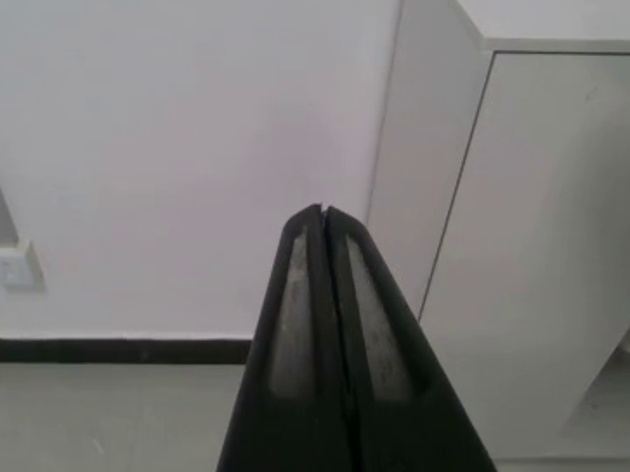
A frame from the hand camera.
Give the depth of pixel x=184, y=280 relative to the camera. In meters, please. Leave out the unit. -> 1.089
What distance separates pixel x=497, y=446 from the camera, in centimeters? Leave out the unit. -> 96.2
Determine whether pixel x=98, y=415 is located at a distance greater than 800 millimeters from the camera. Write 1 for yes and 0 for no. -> 1
